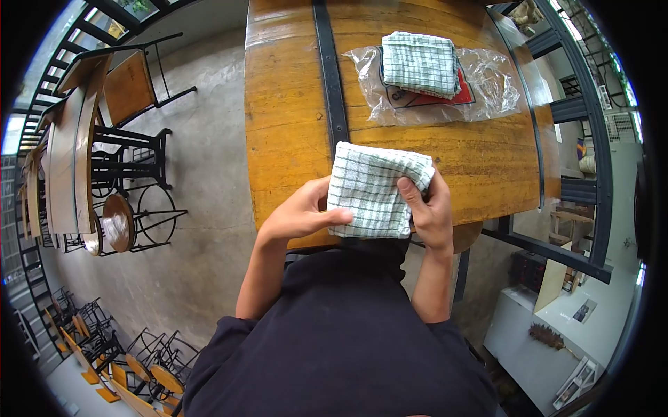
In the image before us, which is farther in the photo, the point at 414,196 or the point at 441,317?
the point at 441,317

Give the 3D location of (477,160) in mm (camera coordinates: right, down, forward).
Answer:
(313, -103, 353)

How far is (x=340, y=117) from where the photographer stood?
33.4 cm

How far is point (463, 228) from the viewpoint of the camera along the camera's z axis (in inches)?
28.13

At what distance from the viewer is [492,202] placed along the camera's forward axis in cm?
36.5

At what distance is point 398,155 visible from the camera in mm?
219

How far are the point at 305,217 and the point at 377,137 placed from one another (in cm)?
19.4

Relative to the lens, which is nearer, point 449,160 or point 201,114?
point 449,160

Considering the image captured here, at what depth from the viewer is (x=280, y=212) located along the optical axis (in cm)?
27.8

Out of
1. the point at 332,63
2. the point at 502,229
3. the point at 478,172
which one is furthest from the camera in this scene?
the point at 502,229

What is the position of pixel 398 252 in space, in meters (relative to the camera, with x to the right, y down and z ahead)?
(0.209, 0.123, 0.584)

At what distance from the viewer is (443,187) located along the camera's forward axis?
0.759 feet

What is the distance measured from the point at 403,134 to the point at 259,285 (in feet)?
1.184

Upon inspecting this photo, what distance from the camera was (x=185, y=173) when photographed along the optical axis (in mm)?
1095

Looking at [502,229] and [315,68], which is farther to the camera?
[502,229]

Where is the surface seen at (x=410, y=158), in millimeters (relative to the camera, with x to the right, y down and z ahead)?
(92, -57, 217)

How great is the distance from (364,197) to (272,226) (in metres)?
0.124

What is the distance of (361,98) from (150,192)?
4.721 feet

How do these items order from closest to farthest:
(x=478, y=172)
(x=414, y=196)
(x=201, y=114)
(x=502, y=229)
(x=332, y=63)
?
(x=414, y=196), (x=332, y=63), (x=478, y=172), (x=502, y=229), (x=201, y=114)

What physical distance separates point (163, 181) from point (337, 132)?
1.241 meters

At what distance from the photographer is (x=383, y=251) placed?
0.629 metres

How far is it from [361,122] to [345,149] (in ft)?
0.460

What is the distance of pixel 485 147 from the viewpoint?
1.146 ft
